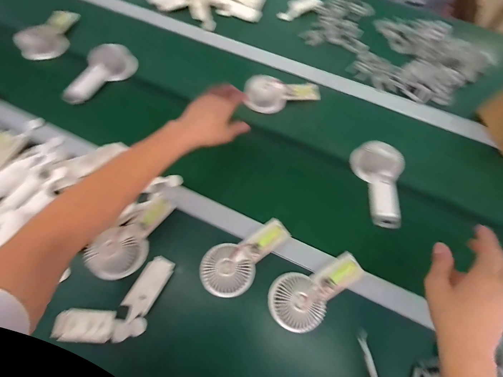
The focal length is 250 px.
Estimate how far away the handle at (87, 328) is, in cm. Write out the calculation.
Edge pixels: (53, 324), (114, 327)
True span ≈ 9.7 cm
Span in the image = √((114 − 53)² + (327 − 324)²) = 61 px
Depth = focal length × true span ÷ span in the image = 250 × 9.7 ÷ 61 = 39.8 cm
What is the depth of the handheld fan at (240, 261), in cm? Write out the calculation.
Edge pixels: (274, 218), (212, 295)
True span ≈ 17.0 cm
Span in the image = √((274 − 212)² + (295 − 218)²) = 99 px
Depth = focal length × true span ÷ span in the image = 250 × 17.0 ÷ 99 = 42.9 cm
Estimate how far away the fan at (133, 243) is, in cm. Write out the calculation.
Edge pixels: (90, 271), (175, 205)
True span ≈ 19.2 cm
Span in the image = √((175 − 90)² + (271 − 205)²) = 108 px
Depth = focal length × true span ÷ span in the image = 250 × 19.2 ÷ 108 = 44.4 cm
